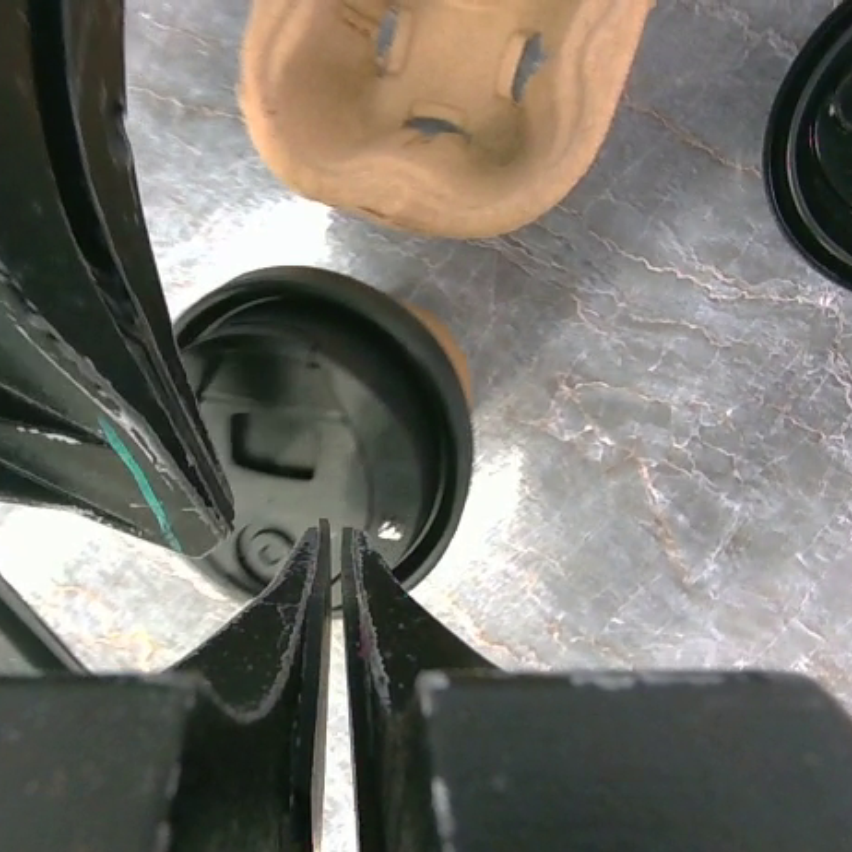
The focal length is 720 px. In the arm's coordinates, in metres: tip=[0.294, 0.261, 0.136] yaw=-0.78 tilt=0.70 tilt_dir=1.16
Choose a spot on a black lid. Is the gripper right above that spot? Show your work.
Black lid: at (851, 165)
Where the gripper would land: (357, 520)
Gap right in the image ≈ 0.117 m
Gap up in the image ≈ 0.085 m
Image right, in the arm's axes = (cos(yaw), sin(yaw)) = (cos(-0.78), sin(-0.78)) = (0.711, -0.703)
Image up, in the arm's axes = (-sin(yaw), cos(yaw)) = (0.703, 0.711)
Move = gap right × image right + gap up × image up = 0.117 × (0.711, -0.703) + 0.085 × (0.703, 0.711) = (0.143, -0.022) m
Goal = tip + move = (0.294, 0.261) + (0.143, -0.022) = (0.437, 0.239) m
Length of the move = √(0.143² + (-0.022)²) = 0.145 m
Lined up (within 0.02 m)? 0.145 ≥ 0.02, so no
